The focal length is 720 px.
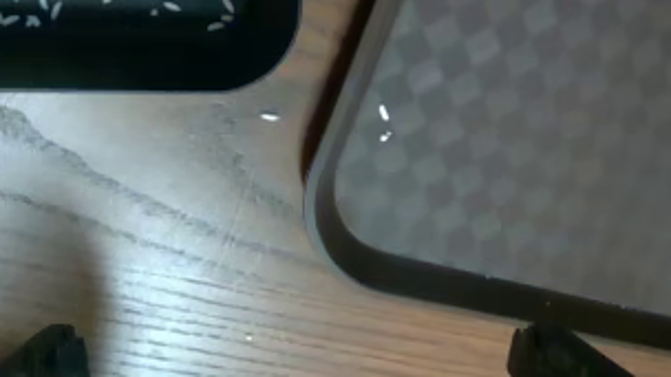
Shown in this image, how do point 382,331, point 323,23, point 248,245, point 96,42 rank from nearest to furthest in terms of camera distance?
point 96,42, point 323,23, point 248,245, point 382,331

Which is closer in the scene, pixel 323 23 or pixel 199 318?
pixel 323 23

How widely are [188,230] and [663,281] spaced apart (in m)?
0.220

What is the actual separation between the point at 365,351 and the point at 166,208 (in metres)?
0.112

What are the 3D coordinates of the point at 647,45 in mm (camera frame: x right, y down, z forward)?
(125, -58, 289)

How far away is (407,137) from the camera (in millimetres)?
281

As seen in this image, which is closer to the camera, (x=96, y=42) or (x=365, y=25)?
(x=96, y=42)

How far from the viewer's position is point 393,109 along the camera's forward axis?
27.3cm

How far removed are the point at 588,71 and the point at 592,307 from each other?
0.114 meters

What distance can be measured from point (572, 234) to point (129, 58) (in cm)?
20.3

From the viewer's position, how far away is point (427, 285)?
306 millimetres

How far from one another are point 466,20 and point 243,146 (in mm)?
96

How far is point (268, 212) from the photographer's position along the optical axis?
11.11 inches

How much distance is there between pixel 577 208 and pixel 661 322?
0.083 meters

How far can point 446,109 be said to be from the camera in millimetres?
279

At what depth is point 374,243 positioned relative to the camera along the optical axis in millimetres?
298

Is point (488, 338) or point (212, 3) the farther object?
point (488, 338)

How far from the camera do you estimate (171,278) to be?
284 millimetres

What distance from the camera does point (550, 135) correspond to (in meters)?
0.296

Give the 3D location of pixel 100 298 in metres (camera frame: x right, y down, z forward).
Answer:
(-0.092, 0.043, 0.280)

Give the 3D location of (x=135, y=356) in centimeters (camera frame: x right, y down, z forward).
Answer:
(-8.1, 6.7, 29.5)

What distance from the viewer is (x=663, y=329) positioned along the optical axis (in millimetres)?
354

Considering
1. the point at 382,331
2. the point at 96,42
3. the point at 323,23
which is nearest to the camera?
the point at 96,42
